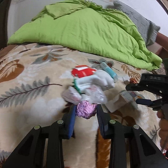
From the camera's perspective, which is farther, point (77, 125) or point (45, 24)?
point (45, 24)

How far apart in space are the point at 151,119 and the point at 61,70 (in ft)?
1.168

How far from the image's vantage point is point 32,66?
0.765 feet

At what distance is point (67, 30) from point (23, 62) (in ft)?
0.954

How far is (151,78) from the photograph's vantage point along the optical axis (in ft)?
0.368

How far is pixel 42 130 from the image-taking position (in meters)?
0.065

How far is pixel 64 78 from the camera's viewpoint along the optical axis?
22.2cm

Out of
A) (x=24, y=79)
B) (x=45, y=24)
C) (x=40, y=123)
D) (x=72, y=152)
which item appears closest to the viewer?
(x=72, y=152)

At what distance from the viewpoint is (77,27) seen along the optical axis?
0.374 m

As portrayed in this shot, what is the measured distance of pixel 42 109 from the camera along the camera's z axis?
0.482 ft

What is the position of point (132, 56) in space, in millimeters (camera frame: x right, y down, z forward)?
(394, -228, 534)

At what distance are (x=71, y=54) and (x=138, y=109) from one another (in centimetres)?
36.1

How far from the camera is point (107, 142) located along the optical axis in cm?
12.6

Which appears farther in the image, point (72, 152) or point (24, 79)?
point (24, 79)

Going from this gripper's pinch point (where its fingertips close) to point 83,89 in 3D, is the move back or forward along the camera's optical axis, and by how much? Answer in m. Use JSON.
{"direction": "forward", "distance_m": 0.043}

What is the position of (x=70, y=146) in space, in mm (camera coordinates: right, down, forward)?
(-25, 111, 108)

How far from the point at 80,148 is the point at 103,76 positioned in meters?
0.162

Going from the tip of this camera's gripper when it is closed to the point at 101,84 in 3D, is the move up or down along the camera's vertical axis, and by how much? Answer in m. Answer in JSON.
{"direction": "up", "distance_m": 0.037}

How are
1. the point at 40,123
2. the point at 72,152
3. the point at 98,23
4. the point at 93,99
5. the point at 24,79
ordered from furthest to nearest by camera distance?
1. the point at 98,23
2. the point at 24,79
3. the point at 93,99
4. the point at 40,123
5. the point at 72,152

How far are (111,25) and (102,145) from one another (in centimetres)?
71.4

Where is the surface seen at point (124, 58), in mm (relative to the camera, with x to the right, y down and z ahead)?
(259, -166, 451)

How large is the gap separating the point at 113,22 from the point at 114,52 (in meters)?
0.355

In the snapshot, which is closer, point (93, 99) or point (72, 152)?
point (72, 152)

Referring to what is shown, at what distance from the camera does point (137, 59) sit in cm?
50.8

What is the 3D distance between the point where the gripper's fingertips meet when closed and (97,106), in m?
0.025

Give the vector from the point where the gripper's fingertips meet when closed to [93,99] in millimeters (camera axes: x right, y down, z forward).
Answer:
(17, -4, 39)

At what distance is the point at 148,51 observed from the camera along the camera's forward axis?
0.491 meters
